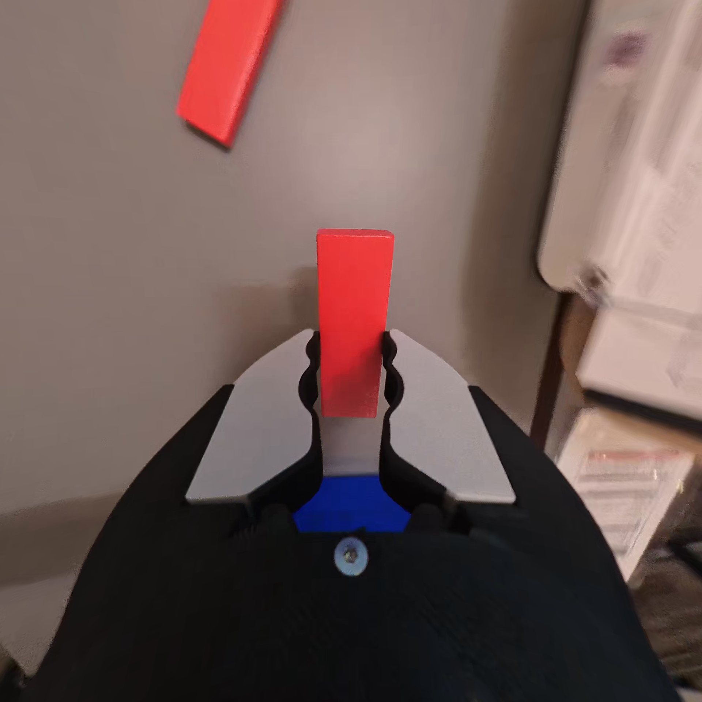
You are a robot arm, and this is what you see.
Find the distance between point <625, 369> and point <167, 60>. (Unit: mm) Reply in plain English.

Taking depth into account, point <625, 369> and point <167, 60> are 300 mm apart.

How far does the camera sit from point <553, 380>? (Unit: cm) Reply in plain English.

Relative to the camera, point <553, 380> sits at a depth of 28.6 cm.

